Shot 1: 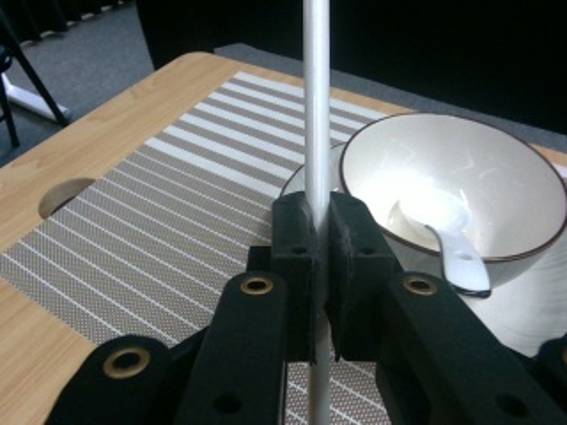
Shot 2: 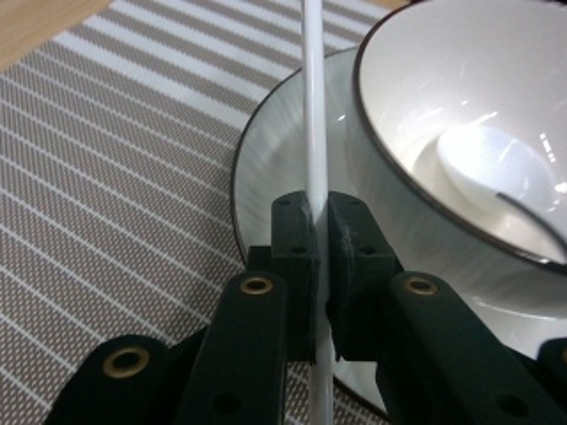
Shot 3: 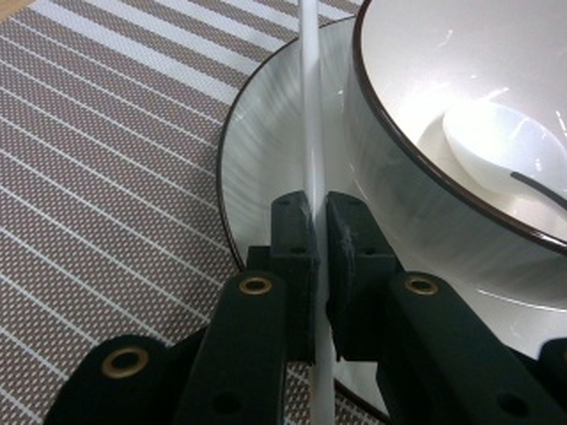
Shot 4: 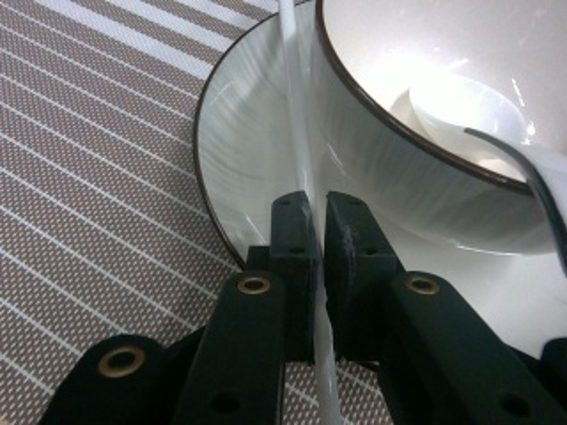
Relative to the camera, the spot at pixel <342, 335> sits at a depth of 8.1 centimetres.
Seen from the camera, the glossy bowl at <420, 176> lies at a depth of 8.7 centimetres.
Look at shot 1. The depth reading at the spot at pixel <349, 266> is 7.8 centimetres.
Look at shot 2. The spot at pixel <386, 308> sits 7.3 centimetres from the camera.
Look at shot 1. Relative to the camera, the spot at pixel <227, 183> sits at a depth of 30.7 centimetres.
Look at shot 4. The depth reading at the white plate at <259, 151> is 15.3 centimetres.
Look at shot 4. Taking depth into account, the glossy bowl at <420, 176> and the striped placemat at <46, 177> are 14.5 centimetres apart.
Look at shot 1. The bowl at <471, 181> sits 23.8 centimetres from the camera.
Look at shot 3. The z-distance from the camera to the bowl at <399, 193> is 9.0 centimetres.
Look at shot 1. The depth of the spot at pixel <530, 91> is 105.0 centimetres.
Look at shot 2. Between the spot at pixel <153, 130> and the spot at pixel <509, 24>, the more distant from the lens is the spot at pixel <153, 130>.
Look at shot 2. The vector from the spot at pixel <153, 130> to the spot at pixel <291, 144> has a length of 7.4 centimetres.
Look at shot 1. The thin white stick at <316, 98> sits 10.0 centimetres from the camera.
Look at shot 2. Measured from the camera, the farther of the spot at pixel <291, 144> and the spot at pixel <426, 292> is the spot at pixel <291, 144>.
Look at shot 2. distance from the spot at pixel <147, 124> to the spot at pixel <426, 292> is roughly 16.8 centimetres
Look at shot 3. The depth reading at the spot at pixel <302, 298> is 8.1 centimetres.
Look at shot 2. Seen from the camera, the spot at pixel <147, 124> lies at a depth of 19.5 centimetres.
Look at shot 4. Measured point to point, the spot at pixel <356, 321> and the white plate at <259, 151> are 9.0 centimetres apart.
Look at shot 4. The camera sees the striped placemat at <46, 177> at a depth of 15.5 centimetres.
